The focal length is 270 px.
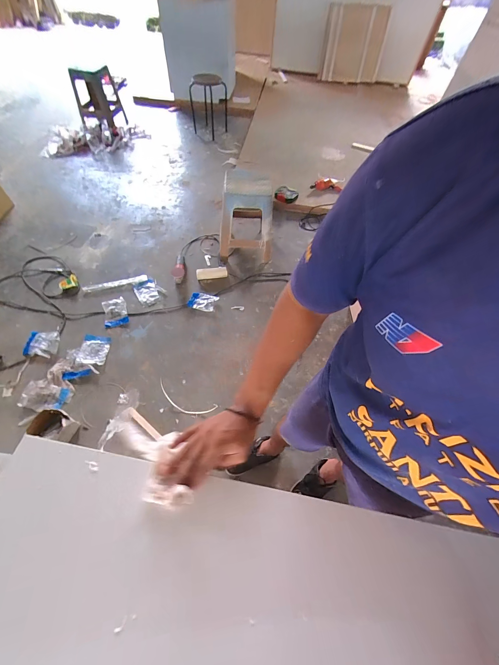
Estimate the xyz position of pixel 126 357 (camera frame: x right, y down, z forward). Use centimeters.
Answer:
(-66.8, 13.4, 145.6)

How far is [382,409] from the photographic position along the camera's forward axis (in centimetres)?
32.1

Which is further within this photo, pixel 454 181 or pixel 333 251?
pixel 333 251

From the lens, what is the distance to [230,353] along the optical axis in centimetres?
142.6

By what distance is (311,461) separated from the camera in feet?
3.93

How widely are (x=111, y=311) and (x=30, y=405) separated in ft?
2.01

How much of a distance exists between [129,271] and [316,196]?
5.360 feet

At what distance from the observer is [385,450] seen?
343 millimetres

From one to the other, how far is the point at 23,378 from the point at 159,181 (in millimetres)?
1836

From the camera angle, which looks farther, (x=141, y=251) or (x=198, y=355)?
(x=141, y=251)

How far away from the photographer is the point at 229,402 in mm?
1312

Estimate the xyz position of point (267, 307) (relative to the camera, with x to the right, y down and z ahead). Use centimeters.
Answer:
(11.4, -15.2, 165.2)

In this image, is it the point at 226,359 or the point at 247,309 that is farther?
the point at 247,309

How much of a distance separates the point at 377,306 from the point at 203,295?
151.5 centimetres

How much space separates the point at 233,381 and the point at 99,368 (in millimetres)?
717

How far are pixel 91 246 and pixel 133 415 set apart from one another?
4.296ft

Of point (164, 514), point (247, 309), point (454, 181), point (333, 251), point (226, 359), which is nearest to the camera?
point (454, 181)

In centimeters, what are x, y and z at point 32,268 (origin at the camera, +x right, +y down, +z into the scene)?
(-142.7, -42.3, 175.7)

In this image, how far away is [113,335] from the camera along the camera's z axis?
5.010 feet

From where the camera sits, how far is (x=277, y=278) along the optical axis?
5.978 ft

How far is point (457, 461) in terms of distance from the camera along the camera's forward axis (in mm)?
258

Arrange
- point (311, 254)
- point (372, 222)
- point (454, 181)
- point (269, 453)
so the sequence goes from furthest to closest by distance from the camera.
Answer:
point (269, 453) > point (311, 254) > point (372, 222) > point (454, 181)

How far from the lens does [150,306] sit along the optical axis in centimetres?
162.9
